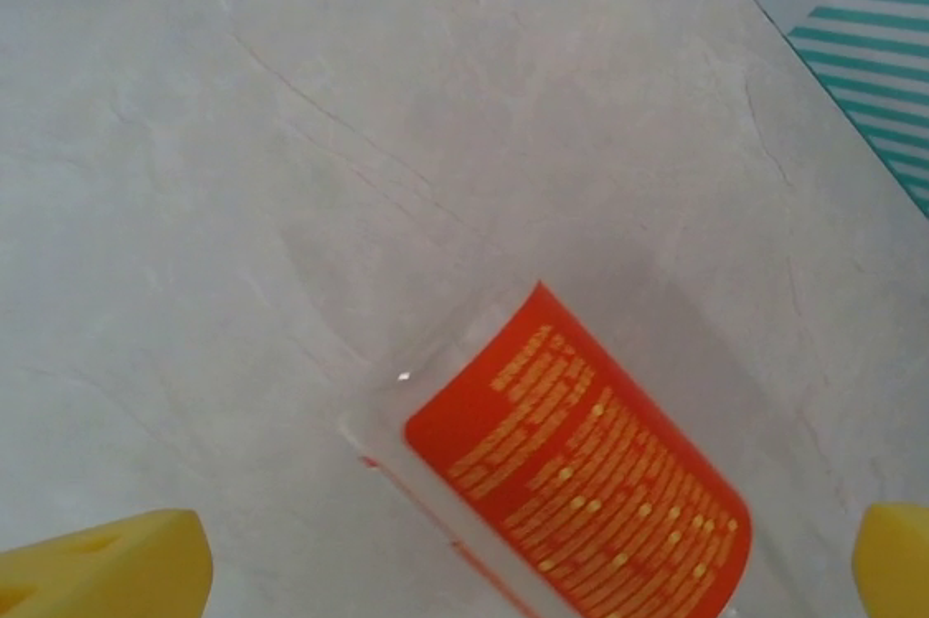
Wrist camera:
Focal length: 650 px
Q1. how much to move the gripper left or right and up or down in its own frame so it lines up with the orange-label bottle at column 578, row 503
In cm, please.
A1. 1.0 right, 2.1 down

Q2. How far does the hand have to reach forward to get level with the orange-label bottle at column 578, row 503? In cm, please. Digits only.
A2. 3.0

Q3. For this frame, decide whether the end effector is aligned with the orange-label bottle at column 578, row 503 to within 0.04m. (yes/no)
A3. Yes

